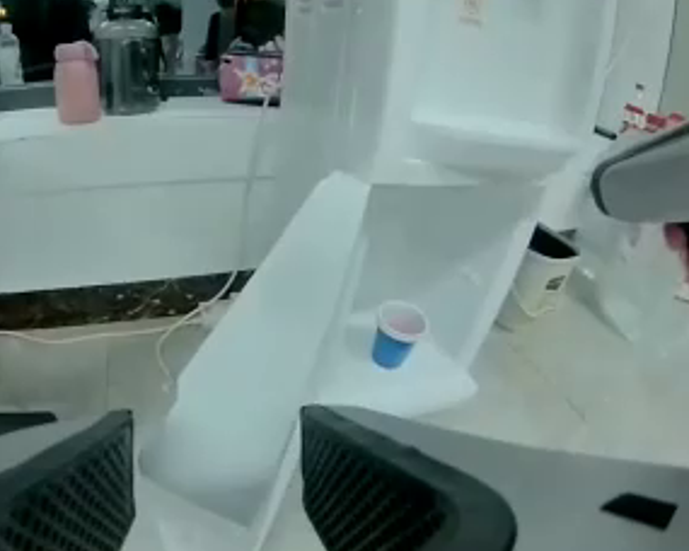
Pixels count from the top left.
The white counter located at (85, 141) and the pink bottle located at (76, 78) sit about 5.3 in from each other.
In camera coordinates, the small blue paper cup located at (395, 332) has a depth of 20.9 in.
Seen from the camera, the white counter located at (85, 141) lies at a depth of 16.2 in.
